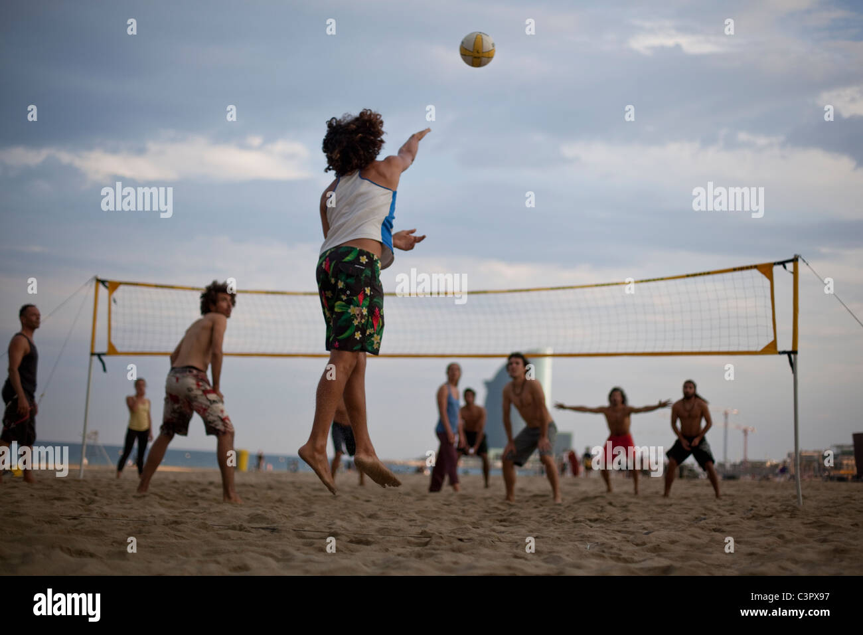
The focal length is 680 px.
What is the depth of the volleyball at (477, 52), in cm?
473.0
